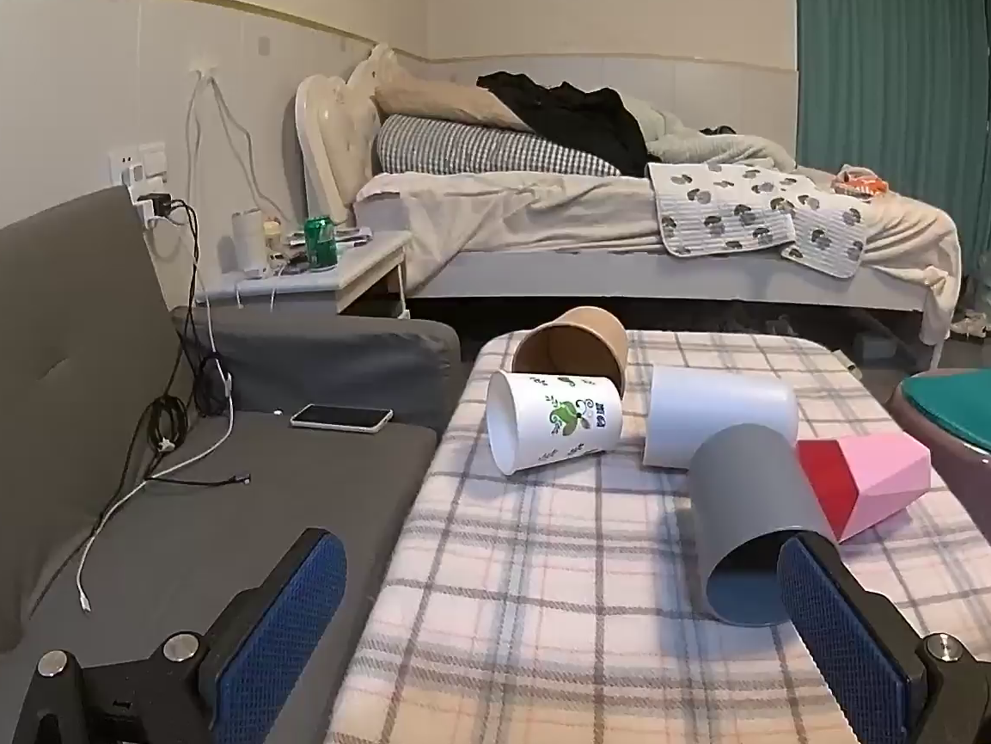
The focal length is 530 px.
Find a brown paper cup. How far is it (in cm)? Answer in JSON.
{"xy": [571, 341], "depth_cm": 41.3}
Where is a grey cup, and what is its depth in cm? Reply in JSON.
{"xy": [752, 511], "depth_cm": 23.2}
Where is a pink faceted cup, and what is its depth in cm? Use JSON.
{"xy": [881, 476], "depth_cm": 26.6}
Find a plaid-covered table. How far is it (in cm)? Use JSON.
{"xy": [563, 657], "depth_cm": 23.2}
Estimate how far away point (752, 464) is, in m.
0.26
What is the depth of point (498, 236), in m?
1.47
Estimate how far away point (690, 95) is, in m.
2.55
